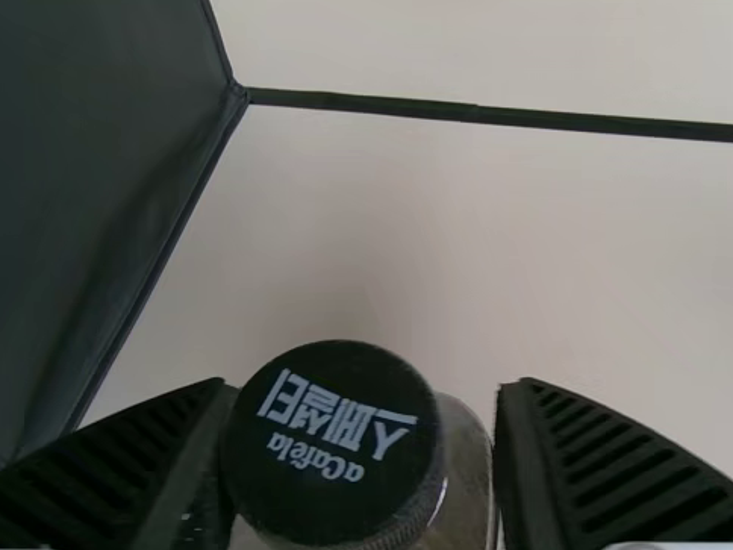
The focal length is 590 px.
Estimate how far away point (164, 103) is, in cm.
32.5
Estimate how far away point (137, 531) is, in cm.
8.0
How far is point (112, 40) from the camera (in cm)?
27.6
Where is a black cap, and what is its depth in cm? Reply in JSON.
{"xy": [332, 455], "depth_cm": 10.0}
